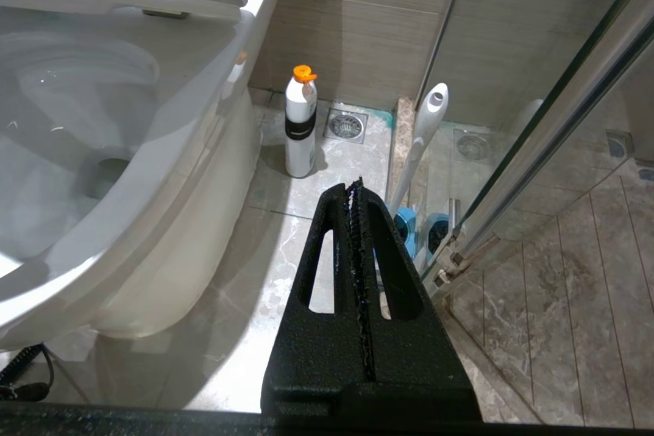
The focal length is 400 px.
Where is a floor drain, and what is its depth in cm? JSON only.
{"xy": [345, 125], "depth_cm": 99.1}
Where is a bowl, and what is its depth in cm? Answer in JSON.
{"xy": [39, 150], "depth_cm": 58.0}
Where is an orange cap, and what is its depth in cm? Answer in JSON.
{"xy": [302, 74], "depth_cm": 68.0}
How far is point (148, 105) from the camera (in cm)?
55.8
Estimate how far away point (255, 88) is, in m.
1.046
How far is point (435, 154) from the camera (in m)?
0.877
